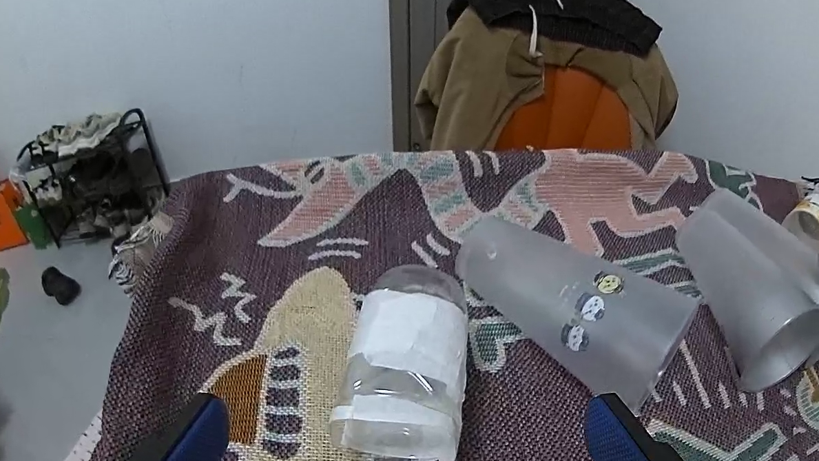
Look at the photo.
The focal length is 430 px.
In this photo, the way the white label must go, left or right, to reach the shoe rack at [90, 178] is left.
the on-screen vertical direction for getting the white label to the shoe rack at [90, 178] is up
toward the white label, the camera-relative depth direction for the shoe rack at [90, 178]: closer
